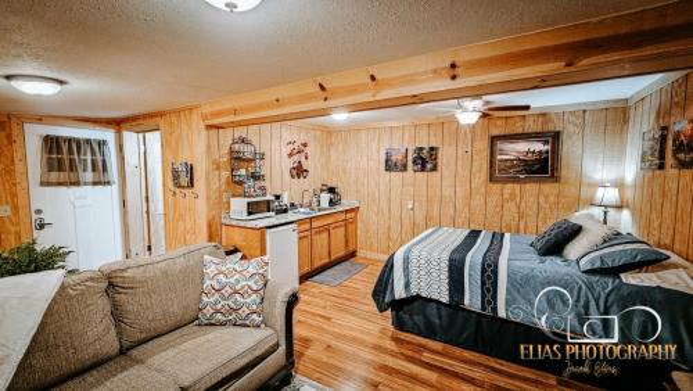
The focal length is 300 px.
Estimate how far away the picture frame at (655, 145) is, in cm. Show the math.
Edges: (656, 127), (652, 170)
Real span ~ 37.9 cm
Apparent span = sqrt((656 - 652)**2 + (170 - 127)**2) = 43 px
Depth = focal length * real span / apparent span = 300 * 37.9 / 43 = 264.4 cm
